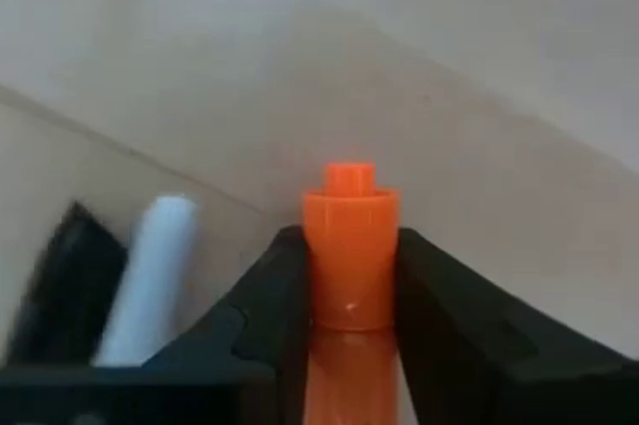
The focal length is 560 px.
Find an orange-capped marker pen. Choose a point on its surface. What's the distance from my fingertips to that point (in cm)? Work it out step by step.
Where the fingertips would meet: at (348, 245), depth: about 10.9 cm
Orange-capped marker pen: at (349, 210), depth: about 9.4 cm
Forward = object depth - fingertip depth = 9.4 - 10.9 = -1.5 cm
Right of the fingertips: about -0.1 cm
Down from the fingertips: about -0.8 cm
Straight-line distance = sqrt(forward^2 + right^2 + down^2) = sqrt((-1.5)^2 + (-0.1)^2 + (-0.8)^2) = 1.7 cm
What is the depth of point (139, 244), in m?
0.109
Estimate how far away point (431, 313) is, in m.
0.078
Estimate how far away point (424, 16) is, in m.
0.115
